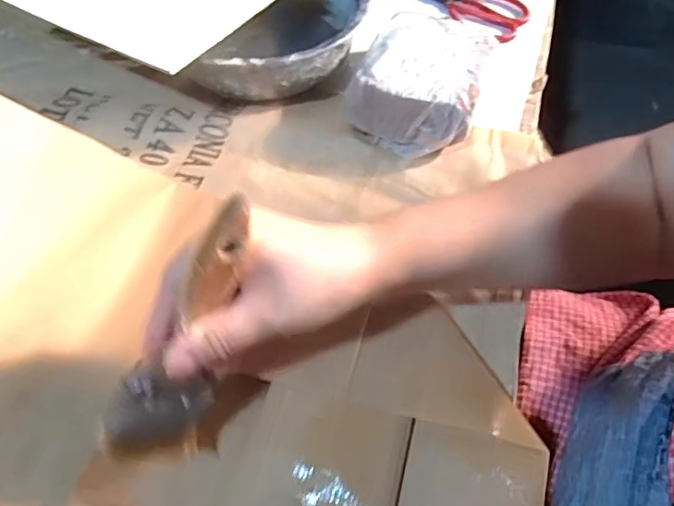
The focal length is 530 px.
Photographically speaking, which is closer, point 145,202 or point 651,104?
point 145,202

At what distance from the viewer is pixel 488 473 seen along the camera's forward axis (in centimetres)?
34.4

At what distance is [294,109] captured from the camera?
530 mm

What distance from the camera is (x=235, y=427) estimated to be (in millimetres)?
361

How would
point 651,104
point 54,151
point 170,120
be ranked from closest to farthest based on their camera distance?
1. point 54,151
2. point 170,120
3. point 651,104

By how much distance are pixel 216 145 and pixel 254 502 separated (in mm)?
307

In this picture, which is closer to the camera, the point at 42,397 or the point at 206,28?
the point at 42,397

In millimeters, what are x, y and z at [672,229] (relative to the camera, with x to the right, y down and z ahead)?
(201, -14, 297)

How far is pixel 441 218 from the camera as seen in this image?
0.968ft

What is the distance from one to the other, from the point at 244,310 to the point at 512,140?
13.80 inches

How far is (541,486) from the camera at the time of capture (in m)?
0.332

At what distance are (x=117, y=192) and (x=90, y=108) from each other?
0.130 metres

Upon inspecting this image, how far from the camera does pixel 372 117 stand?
47.9cm

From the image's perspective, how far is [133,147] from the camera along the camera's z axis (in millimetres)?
510

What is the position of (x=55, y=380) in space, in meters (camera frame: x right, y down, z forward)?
(-0.171, 0.077, 0.365)

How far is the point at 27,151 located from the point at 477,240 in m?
0.361

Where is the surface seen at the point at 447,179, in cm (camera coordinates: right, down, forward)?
(10.2, -6.7, 47.1)

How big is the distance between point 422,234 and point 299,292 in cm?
7.3

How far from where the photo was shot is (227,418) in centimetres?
36.5

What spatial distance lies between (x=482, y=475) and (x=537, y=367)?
15.3 centimetres

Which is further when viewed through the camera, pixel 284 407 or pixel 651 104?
pixel 651 104

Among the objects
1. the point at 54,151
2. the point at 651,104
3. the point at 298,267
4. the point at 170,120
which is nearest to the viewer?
the point at 298,267

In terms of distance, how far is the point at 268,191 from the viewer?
0.477 meters
